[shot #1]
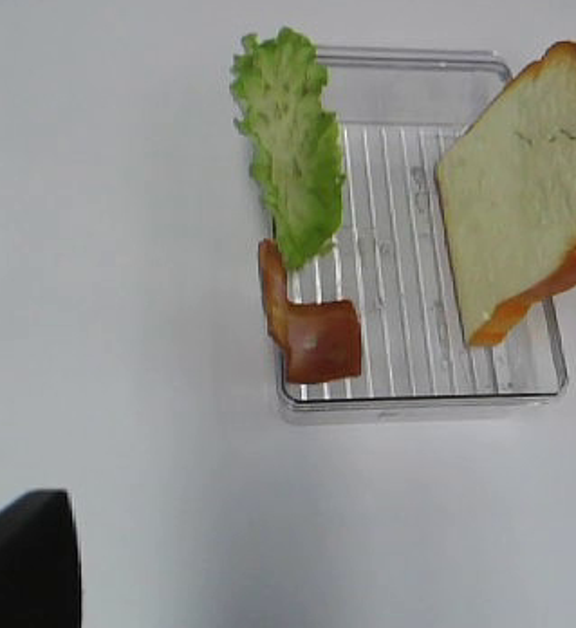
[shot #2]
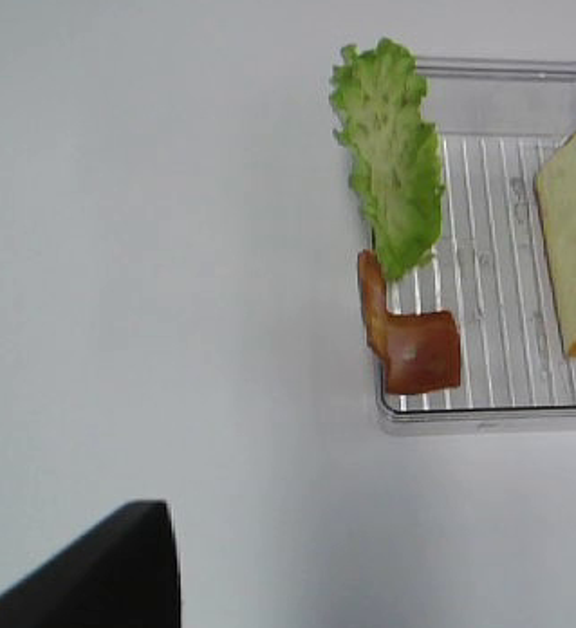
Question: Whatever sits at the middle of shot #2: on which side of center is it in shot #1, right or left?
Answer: Left.

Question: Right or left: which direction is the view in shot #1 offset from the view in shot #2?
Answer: Right.

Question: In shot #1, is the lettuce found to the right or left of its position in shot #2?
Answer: Left.

